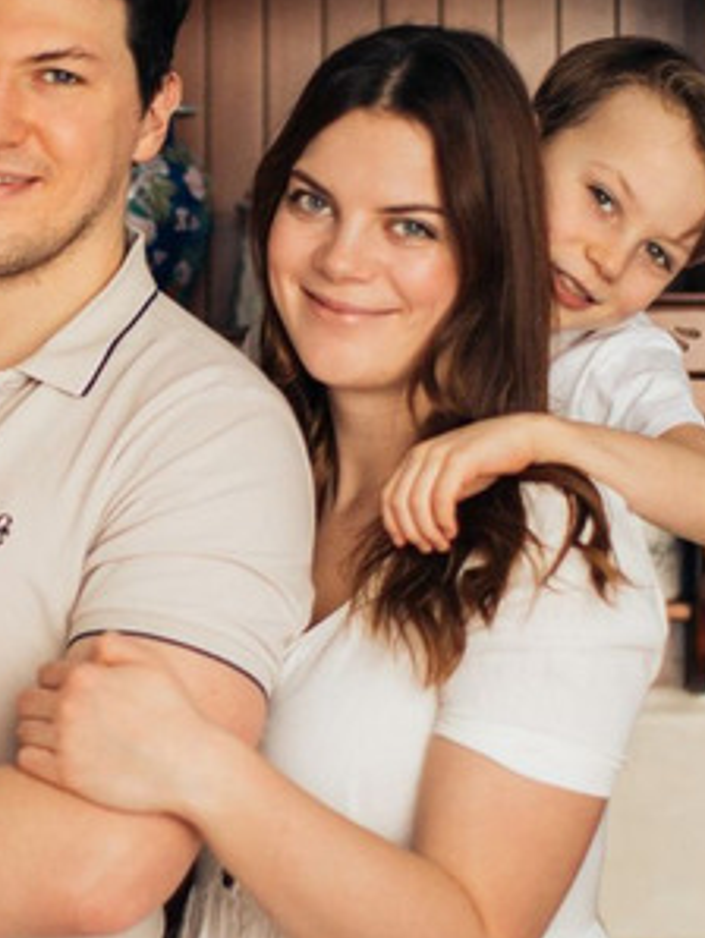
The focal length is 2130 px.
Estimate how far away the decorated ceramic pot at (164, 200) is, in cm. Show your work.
Edge pixels: (173, 119), (184, 301)
Physical size: about 16.8 cm
Apparent size = sqrt((184 - 173)^2 + (301 - 119)^2) = 182 px
Distance = focal length * physical size / apparent size = 2130 * 16.8 / 182 = 196.6 cm
